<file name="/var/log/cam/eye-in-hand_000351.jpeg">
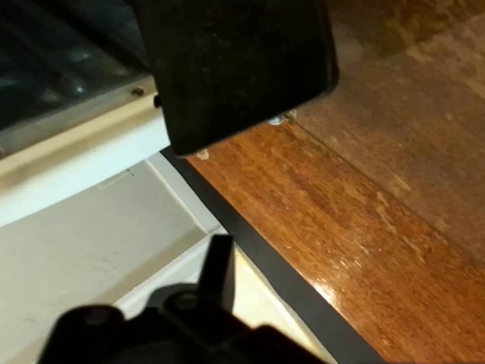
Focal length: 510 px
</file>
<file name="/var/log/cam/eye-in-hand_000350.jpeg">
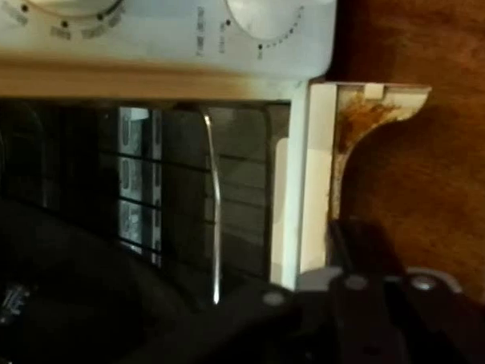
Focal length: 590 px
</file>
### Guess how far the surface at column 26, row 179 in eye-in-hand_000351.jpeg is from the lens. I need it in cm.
It's 21.8 cm away.

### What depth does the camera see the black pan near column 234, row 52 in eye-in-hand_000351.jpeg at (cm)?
Estimated at 18.2 cm.

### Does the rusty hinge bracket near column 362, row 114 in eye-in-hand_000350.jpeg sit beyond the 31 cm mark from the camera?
no

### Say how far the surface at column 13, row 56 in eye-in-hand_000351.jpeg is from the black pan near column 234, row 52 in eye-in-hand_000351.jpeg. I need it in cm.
They're about 13.2 cm apart.

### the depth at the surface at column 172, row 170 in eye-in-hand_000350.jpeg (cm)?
It's about 31.6 cm away.

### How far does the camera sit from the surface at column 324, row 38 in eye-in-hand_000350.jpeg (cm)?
23.3 cm, roughly.

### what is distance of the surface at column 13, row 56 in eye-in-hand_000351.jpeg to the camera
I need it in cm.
25.6 cm from the camera.

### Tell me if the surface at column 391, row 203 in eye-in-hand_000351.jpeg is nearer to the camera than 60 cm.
yes

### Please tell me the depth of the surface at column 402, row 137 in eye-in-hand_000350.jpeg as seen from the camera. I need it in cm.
Around 24.3 cm.

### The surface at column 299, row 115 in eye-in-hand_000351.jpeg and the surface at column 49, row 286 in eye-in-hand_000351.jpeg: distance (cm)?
Looks like 145.2 cm.

